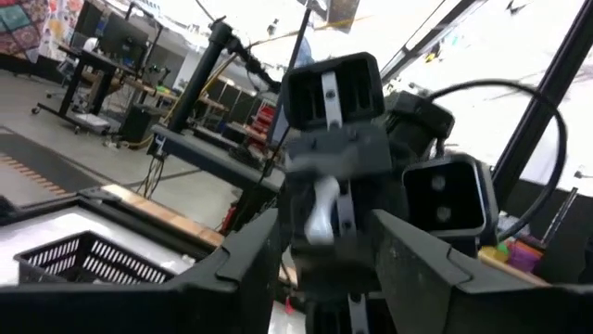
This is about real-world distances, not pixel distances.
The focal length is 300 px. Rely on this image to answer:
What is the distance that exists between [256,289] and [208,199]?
361.2 centimetres

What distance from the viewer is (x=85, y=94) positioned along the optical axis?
164.14 inches

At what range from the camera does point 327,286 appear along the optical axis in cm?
16.1

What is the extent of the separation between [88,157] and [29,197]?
1.197 m

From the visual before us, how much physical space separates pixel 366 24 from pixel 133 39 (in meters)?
2.927

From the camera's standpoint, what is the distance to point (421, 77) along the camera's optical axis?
371.2 cm

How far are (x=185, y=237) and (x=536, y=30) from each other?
3.891 meters

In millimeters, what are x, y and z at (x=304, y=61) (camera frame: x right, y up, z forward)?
(17, 354, 982)

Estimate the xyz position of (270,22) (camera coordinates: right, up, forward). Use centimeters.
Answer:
(-43.8, 221.1, 449.8)

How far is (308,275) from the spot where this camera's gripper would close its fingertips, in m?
0.068

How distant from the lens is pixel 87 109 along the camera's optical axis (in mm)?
4101

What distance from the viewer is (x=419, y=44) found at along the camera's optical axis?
8.758ft

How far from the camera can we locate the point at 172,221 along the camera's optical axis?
2.258 feet

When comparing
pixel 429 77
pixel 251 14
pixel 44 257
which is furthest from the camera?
pixel 251 14

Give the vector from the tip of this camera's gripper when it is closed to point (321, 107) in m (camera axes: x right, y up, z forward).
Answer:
(0.005, 0.060, 0.089)

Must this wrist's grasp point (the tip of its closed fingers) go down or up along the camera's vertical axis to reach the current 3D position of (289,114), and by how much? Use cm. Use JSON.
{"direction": "up", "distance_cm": 5.5}

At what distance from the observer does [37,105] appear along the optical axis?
371.1 centimetres

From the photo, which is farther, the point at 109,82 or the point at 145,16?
the point at 145,16

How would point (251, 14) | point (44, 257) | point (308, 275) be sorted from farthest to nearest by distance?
1. point (251, 14)
2. point (44, 257)
3. point (308, 275)

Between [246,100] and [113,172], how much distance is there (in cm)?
266.5

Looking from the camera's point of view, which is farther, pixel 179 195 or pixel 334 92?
pixel 179 195

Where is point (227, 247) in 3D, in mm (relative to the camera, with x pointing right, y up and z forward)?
(-18, -19, 74)

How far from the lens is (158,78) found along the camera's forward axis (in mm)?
4892

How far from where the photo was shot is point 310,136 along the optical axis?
17.2 cm

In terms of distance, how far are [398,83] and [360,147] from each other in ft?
12.832

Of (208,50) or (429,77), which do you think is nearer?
(208,50)

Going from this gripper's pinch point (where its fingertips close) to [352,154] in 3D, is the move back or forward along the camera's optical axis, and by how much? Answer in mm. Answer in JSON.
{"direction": "forward", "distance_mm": 43}
